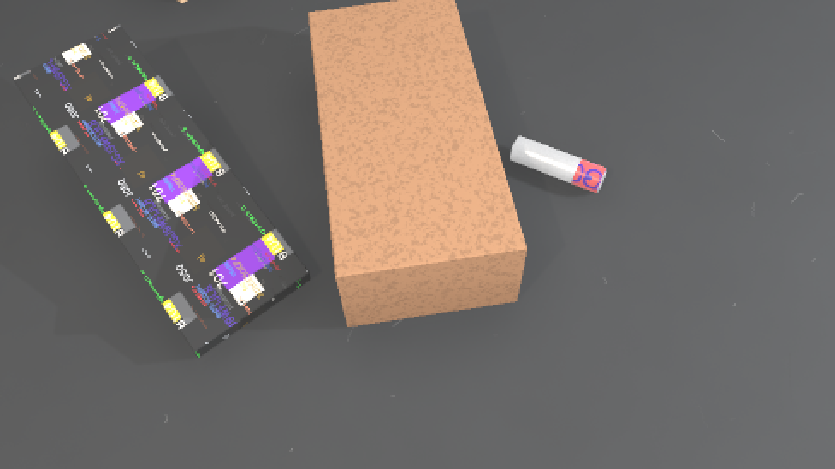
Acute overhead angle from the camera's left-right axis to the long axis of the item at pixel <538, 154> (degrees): 28
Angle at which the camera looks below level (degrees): 58
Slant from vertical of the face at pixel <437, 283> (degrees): 0
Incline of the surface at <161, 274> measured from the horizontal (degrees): 11
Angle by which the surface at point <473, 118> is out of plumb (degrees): 90
